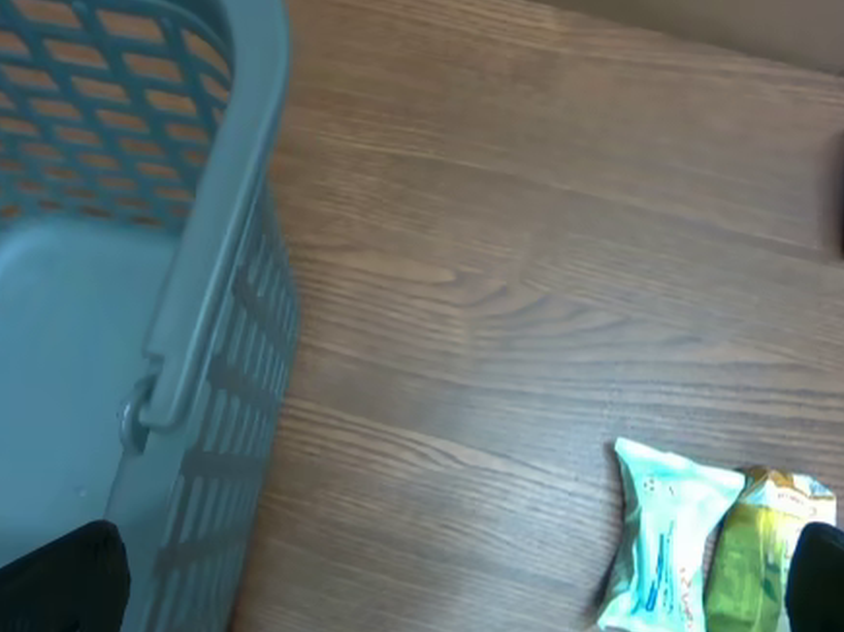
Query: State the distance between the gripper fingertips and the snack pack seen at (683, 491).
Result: I'd put it at 0.363 meters.
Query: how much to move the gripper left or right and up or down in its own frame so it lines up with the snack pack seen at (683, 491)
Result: Shift 0.156 meters to the right and 0.203 meters down.
